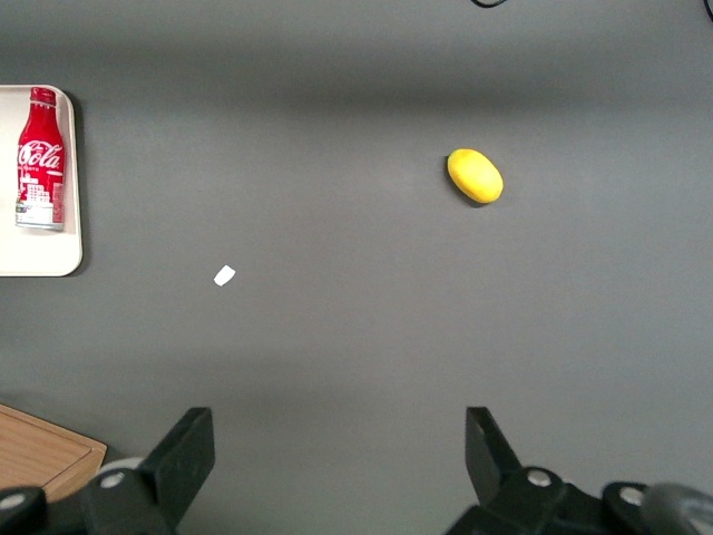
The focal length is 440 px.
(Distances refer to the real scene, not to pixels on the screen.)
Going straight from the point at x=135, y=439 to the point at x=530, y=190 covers 63.3 cm.
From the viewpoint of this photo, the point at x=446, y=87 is 56.3 cm away.
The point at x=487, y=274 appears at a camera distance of 58.9 cm.
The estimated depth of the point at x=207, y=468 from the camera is 14.0 cm.
